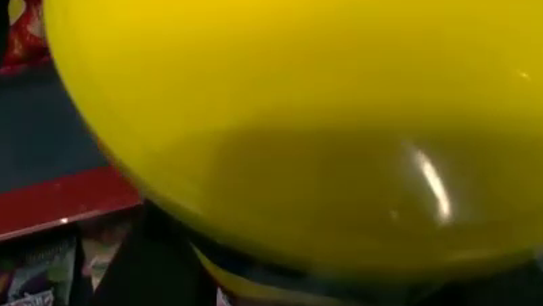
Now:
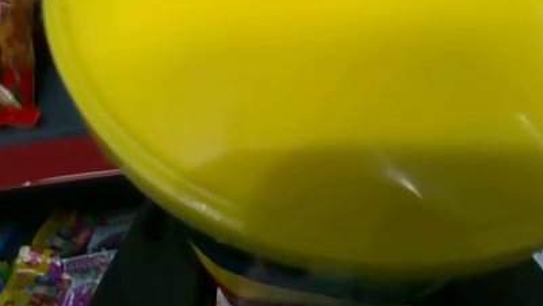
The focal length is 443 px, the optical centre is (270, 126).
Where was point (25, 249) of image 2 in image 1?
out of view
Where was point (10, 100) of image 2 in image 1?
out of view
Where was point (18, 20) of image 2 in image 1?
out of view
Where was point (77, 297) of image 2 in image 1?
out of view
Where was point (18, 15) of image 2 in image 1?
out of view
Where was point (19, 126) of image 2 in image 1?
out of view
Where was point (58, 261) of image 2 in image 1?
out of view
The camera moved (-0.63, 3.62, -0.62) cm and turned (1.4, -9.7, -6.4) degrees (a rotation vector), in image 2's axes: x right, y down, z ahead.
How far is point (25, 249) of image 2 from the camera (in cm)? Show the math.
Match in image 1: out of view, so can't triangulate
Estimated depth ~ 79.6 cm
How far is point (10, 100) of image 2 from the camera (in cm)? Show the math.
Match in image 1: out of view, so can't triangulate
Estimated depth ~ 41.4 cm
